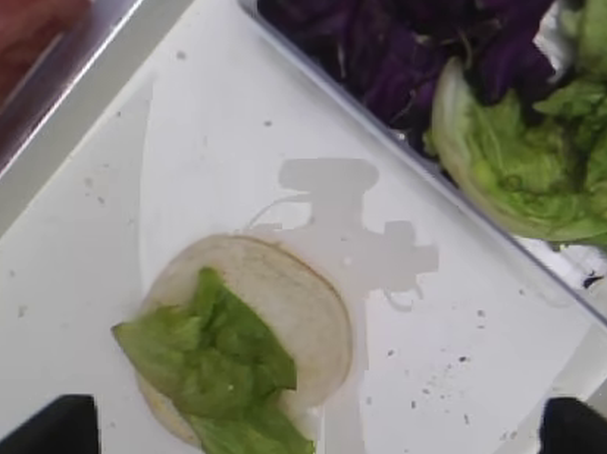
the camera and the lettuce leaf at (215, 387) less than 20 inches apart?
Yes.
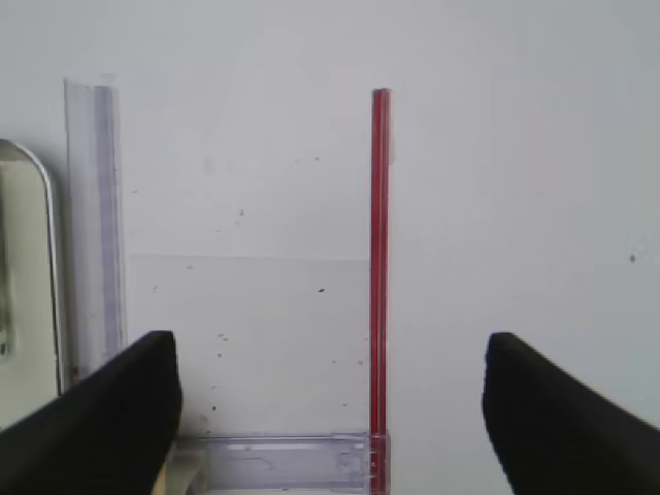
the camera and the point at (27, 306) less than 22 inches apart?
Yes.
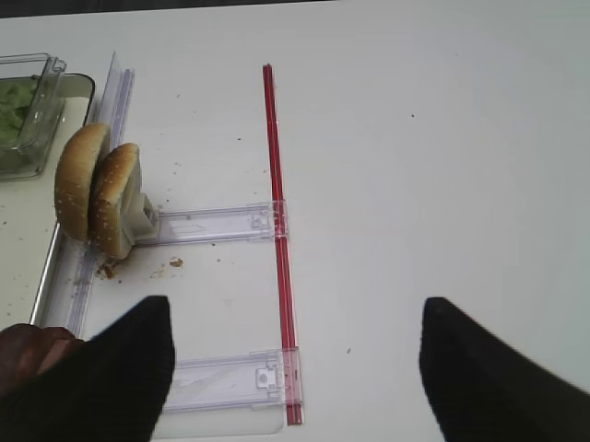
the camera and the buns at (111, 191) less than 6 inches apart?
No.
